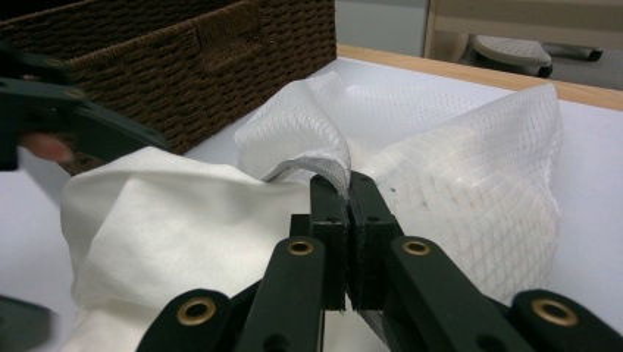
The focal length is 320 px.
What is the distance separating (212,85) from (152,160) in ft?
0.796

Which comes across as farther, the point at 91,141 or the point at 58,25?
the point at 58,25

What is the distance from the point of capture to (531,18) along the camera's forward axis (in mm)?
1105

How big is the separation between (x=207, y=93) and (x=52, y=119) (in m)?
0.207

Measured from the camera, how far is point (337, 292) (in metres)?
0.080

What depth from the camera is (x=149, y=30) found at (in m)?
0.504

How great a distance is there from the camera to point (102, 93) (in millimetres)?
261

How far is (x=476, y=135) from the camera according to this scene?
8.99 inches

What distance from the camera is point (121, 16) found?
47.0 centimetres

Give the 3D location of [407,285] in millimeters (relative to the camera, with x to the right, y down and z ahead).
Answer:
(18, 21, 60)

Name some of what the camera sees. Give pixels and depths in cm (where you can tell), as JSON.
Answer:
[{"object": "cloth", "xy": [182, 220], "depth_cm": 12.0}, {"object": "mesh bag", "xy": [454, 182]}]

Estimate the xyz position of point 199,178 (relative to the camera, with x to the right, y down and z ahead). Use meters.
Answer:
(-0.041, 0.001, 0.116)

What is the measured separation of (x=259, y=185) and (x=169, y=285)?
0.046m

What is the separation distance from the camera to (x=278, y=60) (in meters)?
0.395

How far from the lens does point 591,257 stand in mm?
203

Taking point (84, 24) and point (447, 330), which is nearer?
point (447, 330)

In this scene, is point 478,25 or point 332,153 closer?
point 332,153

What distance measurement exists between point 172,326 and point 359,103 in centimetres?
35.5
